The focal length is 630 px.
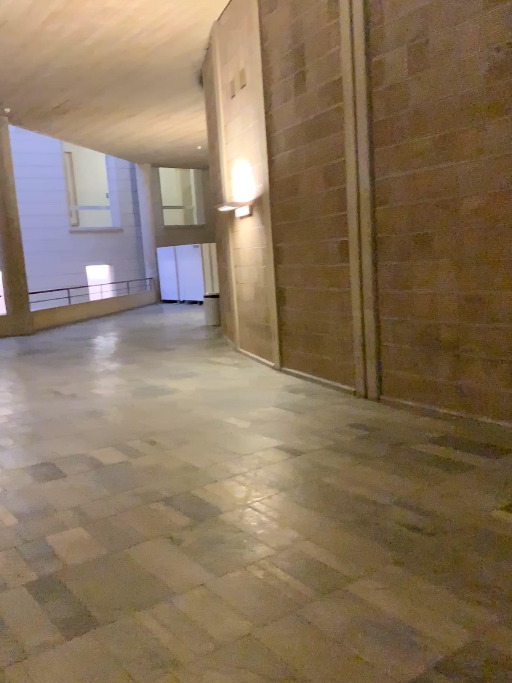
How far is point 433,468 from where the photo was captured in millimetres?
4080

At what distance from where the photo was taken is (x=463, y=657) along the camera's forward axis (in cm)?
223

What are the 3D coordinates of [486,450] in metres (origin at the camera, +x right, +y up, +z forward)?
(1.60, -0.76, 4.33)

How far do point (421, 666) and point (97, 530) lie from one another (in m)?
1.95

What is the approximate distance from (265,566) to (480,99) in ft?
12.1

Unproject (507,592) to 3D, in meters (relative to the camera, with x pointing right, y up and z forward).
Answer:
(1.05, -1.05, 2.62)

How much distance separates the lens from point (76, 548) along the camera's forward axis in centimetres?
328

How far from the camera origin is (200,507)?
12.3ft

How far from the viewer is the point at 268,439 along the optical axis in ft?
16.3

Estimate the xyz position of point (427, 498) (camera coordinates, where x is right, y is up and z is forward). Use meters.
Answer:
(0.99, -0.91, 3.62)

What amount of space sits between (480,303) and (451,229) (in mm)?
636

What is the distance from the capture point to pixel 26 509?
3.84 meters

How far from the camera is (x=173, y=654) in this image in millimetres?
2364

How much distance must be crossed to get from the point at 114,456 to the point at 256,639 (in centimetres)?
260

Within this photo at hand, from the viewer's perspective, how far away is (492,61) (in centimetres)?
452

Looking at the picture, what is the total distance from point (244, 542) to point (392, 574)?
0.79 metres

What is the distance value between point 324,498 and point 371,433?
133 cm

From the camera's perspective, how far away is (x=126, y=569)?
3.03m
